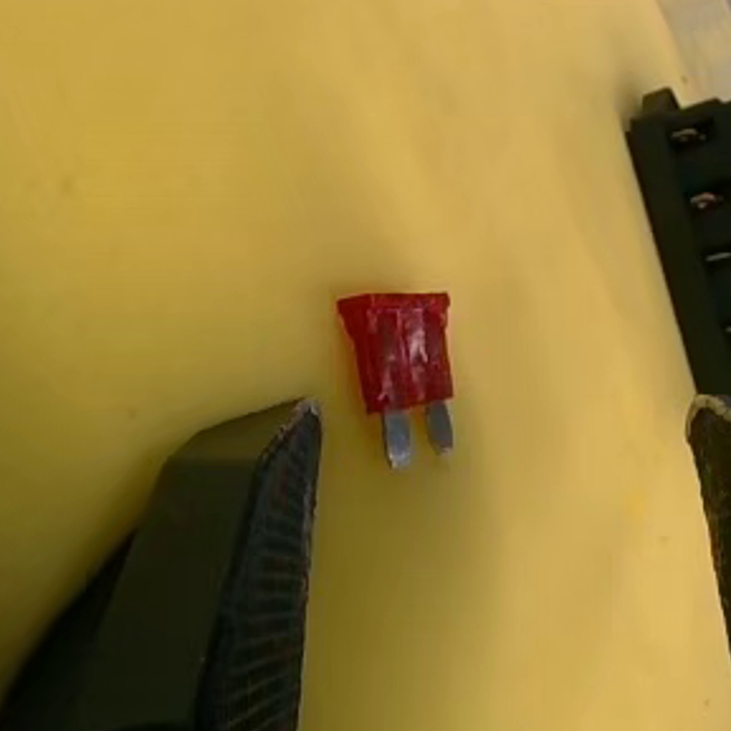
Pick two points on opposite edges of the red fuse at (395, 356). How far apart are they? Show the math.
Physical size: about 2.0 cm
Edge pixels: (392, 295), (402, 467)
Size in pixels = sqrt((402 - 392)^2 + (467 - 295)^2) = 172 px
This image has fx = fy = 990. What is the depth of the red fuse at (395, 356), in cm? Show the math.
Depth = focal length * physical size / size in pixels = 990 * 2.0 / 172 = 11.5 cm
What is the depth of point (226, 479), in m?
0.07
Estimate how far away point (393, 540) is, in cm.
10.9
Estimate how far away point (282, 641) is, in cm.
7.3
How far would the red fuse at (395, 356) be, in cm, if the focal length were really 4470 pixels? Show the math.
Depth = focal length * physical size / size in pixels = 4470 * 2.0 / 172 = 52.0 cm
